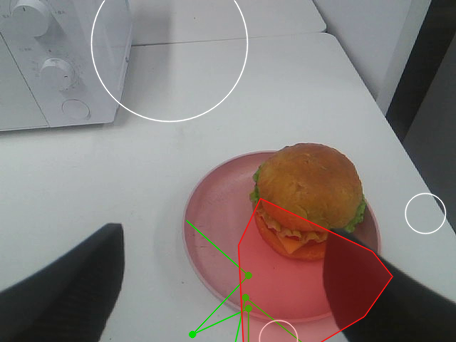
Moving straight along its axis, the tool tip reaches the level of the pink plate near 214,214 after 26.5cm.
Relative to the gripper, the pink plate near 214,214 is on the left.
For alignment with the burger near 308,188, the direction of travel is right.
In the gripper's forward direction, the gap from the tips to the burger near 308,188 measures 19.1cm.
